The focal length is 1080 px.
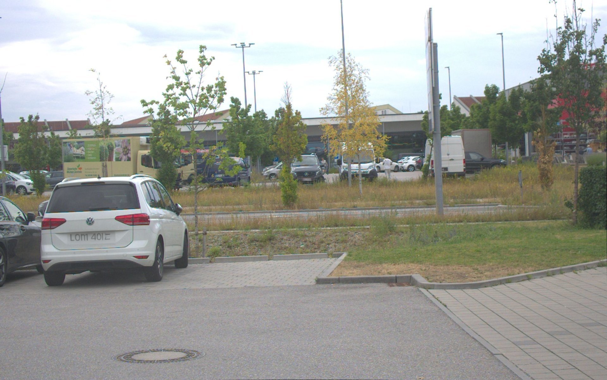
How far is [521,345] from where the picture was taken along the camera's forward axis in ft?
31.1

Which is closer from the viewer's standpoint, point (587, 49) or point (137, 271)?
point (137, 271)

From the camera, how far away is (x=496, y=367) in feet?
27.6

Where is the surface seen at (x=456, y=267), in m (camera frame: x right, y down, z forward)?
(2.30, 1.19, 16.03)

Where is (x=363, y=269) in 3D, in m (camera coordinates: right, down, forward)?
(0.94, 1.27, 16.55)

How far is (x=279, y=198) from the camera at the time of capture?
5210 cm

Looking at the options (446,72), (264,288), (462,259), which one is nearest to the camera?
(264,288)

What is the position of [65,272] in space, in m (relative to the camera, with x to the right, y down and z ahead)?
(-3.56, 1.30, 16.33)

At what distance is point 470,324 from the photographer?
10.8 meters

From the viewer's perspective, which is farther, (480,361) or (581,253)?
(581,253)

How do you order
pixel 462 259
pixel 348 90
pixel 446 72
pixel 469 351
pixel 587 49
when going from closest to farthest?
pixel 469 351
pixel 462 259
pixel 587 49
pixel 446 72
pixel 348 90

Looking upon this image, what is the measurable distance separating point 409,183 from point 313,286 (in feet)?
145

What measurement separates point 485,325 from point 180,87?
554 inches

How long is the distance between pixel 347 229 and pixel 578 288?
1495 cm

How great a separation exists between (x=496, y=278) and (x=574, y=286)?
3.67ft

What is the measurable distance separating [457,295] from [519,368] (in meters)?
4.66

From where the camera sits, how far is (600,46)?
79.8 feet

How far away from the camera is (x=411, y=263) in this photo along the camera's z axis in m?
17.1

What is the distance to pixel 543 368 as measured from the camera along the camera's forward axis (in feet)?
27.4

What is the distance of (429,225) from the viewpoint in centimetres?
2790

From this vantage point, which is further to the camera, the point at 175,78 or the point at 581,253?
the point at 175,78

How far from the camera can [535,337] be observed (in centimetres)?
983

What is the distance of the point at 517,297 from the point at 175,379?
5.81m
